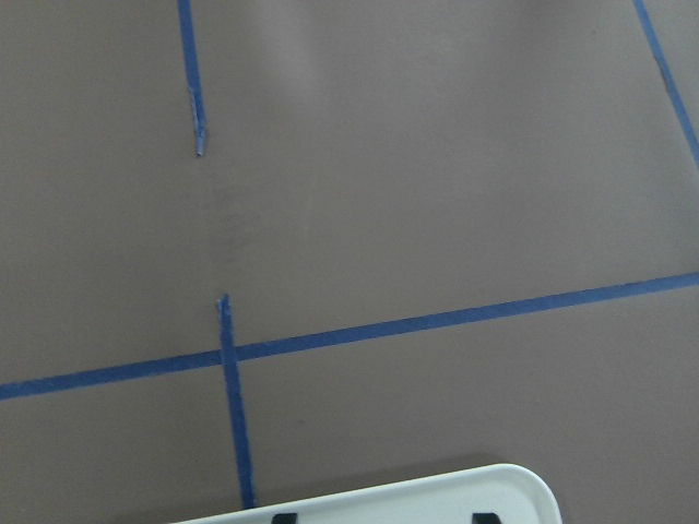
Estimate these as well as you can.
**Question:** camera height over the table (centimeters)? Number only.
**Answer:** 35.3

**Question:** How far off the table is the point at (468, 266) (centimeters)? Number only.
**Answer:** 0.0

